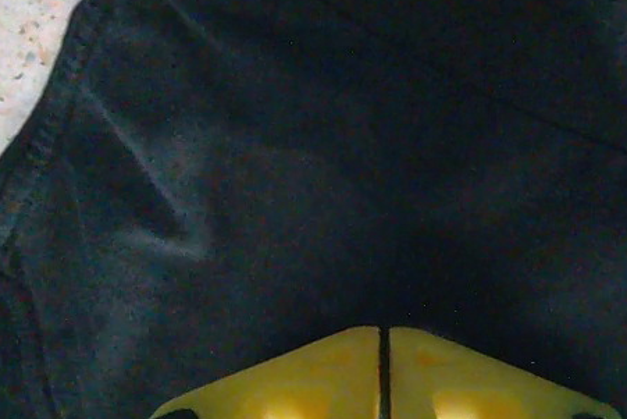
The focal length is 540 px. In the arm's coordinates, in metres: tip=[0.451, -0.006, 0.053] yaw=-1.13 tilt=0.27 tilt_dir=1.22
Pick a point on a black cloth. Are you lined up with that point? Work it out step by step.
Black cloth: at (488, 102)
Where the gripper would land: (415, 260)
Error right in the image ~ 0.015 m
Error up in the image ~ 0.038 m
Image right, in the arm's axes = (cos(yaw), sin(yaw)) = (cos(-1.13), sin(-1.13)) = (0.427, -0.904)
Image up, in the arm's axes = (-sin(yaw), cos(yaw)) = (0.904, 0.427)
Move = error right * image right + error up * image up = 0.015 * (0.427, -0.904) + 0.038 * (0.904, 0.427) = (0.041, 0.003) m
Target = tip + move = (0.451, -0.006) + (0.041, 0.003) = (0.492, -0.003) m
Length of the move = sqrt(0.041**2 + 0.003**2) = 0.041 m
Lined up (within 0.02 m)? 0.041 >= 0.02, so no
